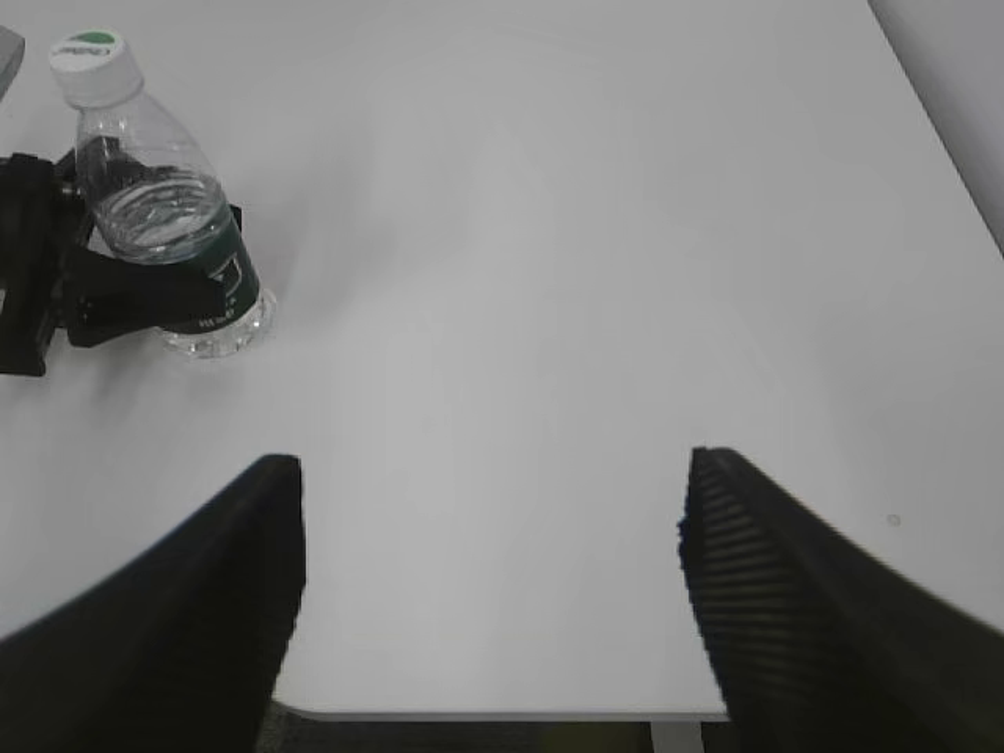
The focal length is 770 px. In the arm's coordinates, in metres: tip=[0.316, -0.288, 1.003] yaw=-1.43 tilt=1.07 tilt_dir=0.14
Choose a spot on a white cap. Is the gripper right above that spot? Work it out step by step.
White cap: pixel (91, 63)
Spot straight below the gripper: below the image
Gap right in the image ~ -0.159 m
Gap up in the image ~ 0.230 m
Image right, in the arm's axes = (cos(yaw), sin(yaw)) = (cos(-1.43), sin(-1.43)) = (0.140, -0.990)
Image up, in the arm's axes = (-sin(yaw), cos(yaw)) = (0.990, 0.140)
Move = gap right * image right + gap up * image up = -0.159 * (0.140, -0.990) + 0.230 * (0.990, 0.140) = (0.205, 0.190) m
New position = tip + move = (0.316, -0.288) + (0.205, 0.190) = (0.521, -0.098) m
Length of the move = sqrt(0.205**2 + 0.190**2) = 0.280 m
Lined up (within 0.02 m)? 0.280 >= 0.02, so no
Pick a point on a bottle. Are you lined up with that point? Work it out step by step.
Bottle: pixel (151, 189)
Spot straight below the gripper: below the image
Gap right in the image ~ -0.154 m
Gap up in the image ~ 0.223 m
Image right, in the arm's axes = (cos(yaw), sin(yaw)) = (cos(-1.43), sin(-1.43)) = (0.140, -0.990)
Image up, in the arm's axes = (-sin(yaw), cos(yaw)) = (0.990, 0.140)
Move = gap right * image right + gap up * image up = -0.154 * (0.140, -0.990) + 0.223 * (0.990, 0.140) = (0.199, 0.184) m
New position = tip + move = (0.316, -0.288) + (0.199, 0.184) = (0.515, -0.104) m
Length of the move = sqrt(0.199**2 + 0.184**2) = 0.271 m
Lined up (within 0.02 m)? 0.271 >= 0.02, so no
